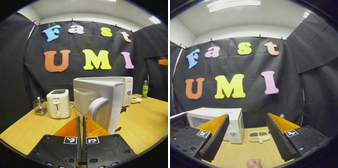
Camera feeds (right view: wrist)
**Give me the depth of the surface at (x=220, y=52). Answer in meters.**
approximately 0.868 meters

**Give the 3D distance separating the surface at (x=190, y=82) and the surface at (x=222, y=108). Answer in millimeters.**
approximately 587 millimeters

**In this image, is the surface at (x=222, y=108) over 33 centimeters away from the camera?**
yes

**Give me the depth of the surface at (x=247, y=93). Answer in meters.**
approximately 0.795 meters

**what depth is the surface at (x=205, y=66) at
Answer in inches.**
approximately 31.2 inches

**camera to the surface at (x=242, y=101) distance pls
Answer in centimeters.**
approximately 76.6 centimeters

